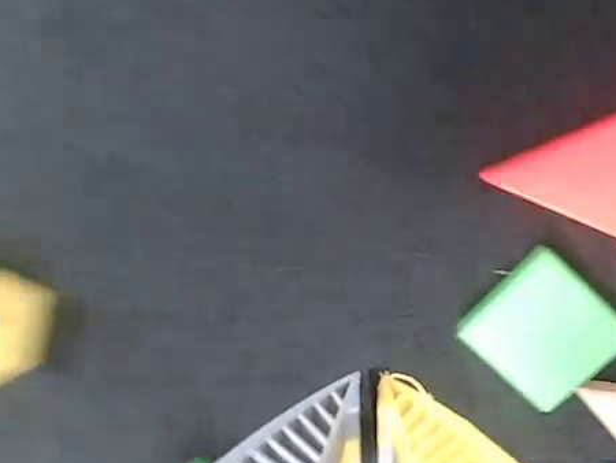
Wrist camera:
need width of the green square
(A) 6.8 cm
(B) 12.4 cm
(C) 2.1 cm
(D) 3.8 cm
D
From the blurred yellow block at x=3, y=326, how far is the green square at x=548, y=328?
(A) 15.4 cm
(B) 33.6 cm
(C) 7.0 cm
A
